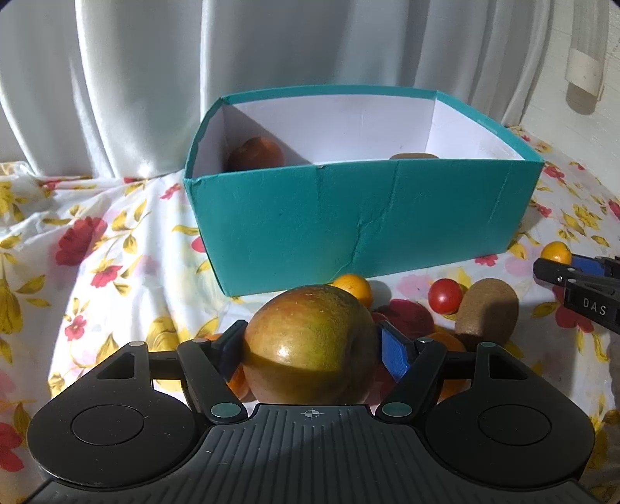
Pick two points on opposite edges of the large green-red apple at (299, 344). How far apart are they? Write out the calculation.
Real size ≈ 5.8 cm
Endpoints: (244, 344), (378, 344)
Apparent size = 378 − 244 = 134 px
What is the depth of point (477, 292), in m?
0.189
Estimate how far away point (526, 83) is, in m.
0.448
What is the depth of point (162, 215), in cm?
30.8
